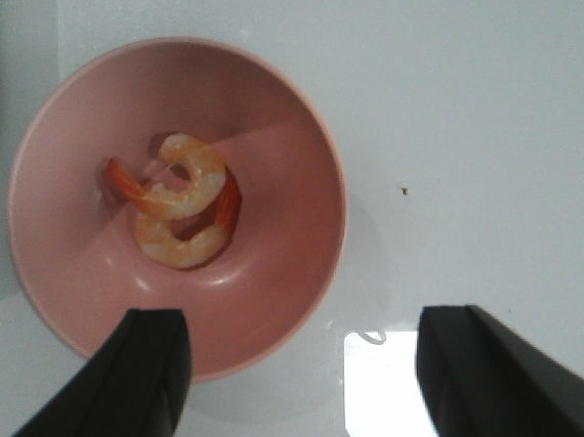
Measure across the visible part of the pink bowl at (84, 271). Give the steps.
Actual span: about 13.5 cm
Edges: (12, 168), (341, 241)
Apparent span = sqrt((341 - 12)^2 + (241 - 168)^2) = 337 px
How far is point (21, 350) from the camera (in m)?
0.261
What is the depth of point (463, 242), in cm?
26.0
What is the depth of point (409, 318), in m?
0.258
